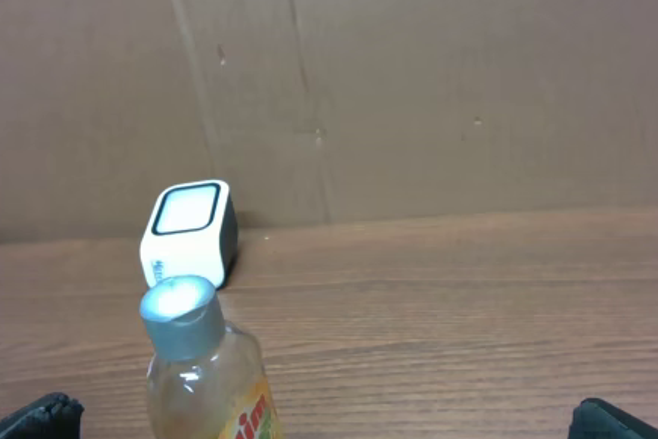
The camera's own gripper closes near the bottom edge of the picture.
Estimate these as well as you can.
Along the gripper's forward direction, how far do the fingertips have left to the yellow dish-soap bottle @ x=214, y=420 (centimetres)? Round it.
Looks like 9 centimetres.

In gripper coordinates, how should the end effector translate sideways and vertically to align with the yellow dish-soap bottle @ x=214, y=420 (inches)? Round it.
Go 2 inches left and 3 inches down.

